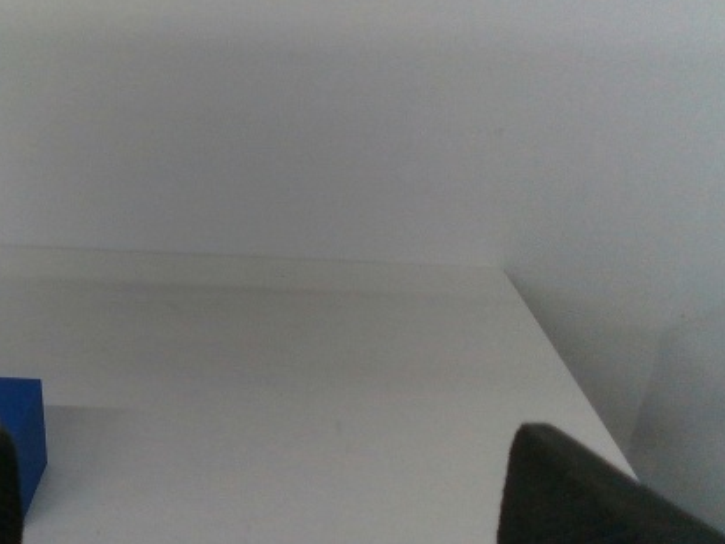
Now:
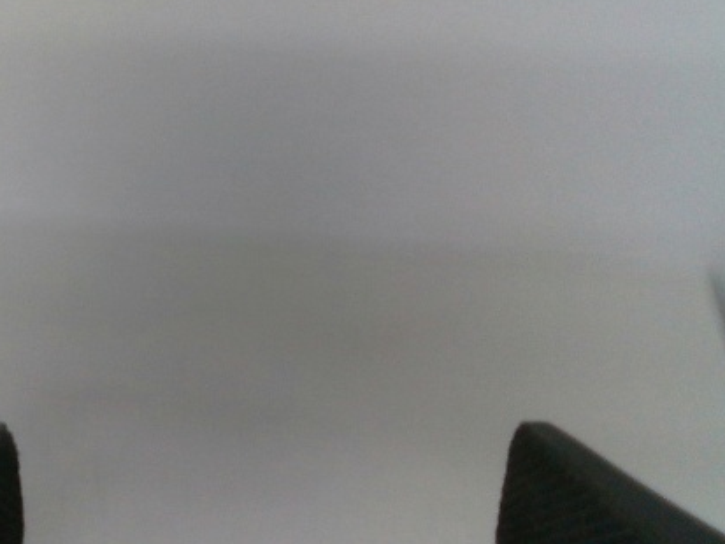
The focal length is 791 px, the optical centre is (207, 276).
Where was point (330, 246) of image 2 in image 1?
[149, 250]
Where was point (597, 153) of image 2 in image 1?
[382, 137]
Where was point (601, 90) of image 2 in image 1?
[377, 70]
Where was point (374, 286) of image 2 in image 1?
[190, 277]
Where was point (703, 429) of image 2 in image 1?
[502, 363]
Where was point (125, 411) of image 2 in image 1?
out of view
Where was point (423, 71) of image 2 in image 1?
[224, 50]
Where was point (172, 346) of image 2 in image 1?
out of view
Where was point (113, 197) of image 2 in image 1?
out of view
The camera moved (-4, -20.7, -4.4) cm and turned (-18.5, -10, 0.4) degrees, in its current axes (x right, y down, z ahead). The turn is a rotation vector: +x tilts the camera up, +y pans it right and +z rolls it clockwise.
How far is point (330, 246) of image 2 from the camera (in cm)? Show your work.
In image 1: (149, 250)
Lens distortion: small
With the camera's turn undone = (149, 250) rotated by (18.5, 10, -0.4) degrees = (288, -19)
Parallax in y = -19 - 246 = -265 px
Pixels from centre = -19 - 276 = -295 px
Depth = (focal length · move down - pixels from centre · move ahead) / parallax = (791 · (-20.7) - (-295) · (-4.4)) / (-265) = (-16373.7 - 1298) / (-265) = -17671.7 / (-265) = 66.7 cm
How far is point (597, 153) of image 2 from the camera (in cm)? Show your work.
In image 1: (382, 137)
Lens distortion: small
With the camera's turn undone = (382, 137) rotated by (18.5, 10, -0.4) degrees = (566, -174)
Parallax in y = -174 - 153 = -327 px
Pixels from centre = -174 - 276 = -450 px
Depth = (focal length · move down - pixels from centre · move ahead) / parallax = (791 · (-20.7) - (-450) · (-4.4)) / (-327) = (-16373.7 - 1980) / (-327) = -18353.7 / (-327) = 56.1 cm
